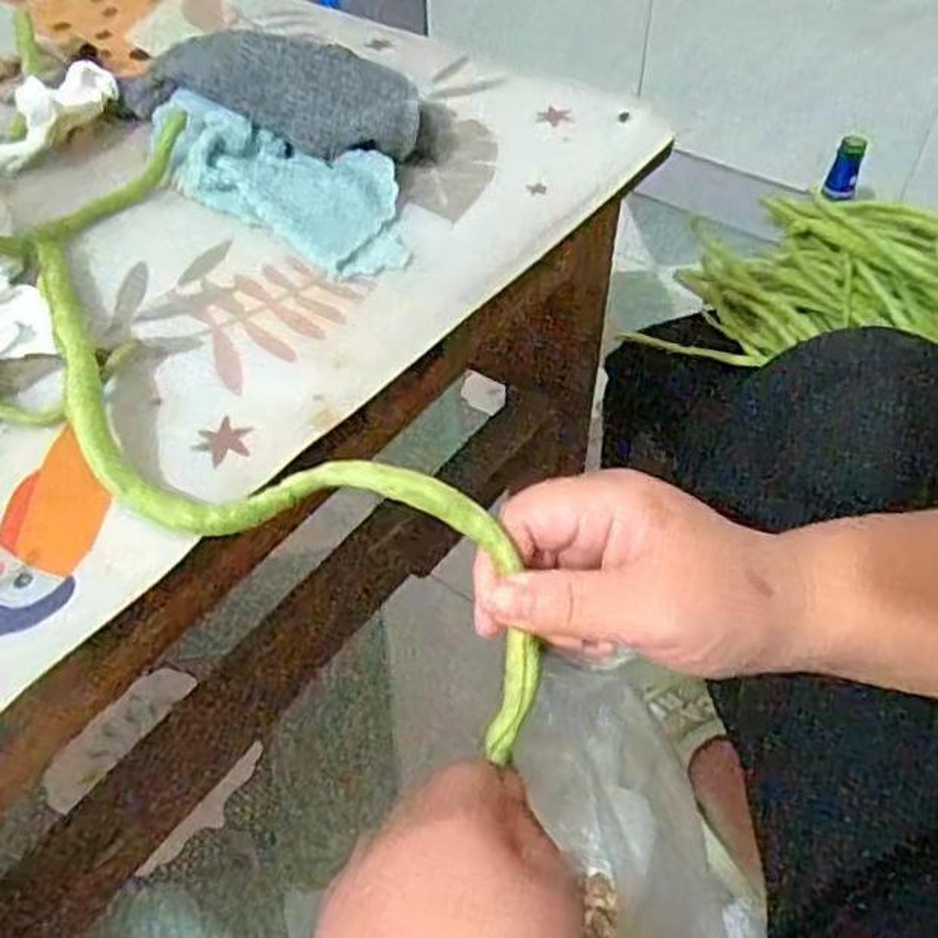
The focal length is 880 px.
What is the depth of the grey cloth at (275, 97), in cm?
42.5
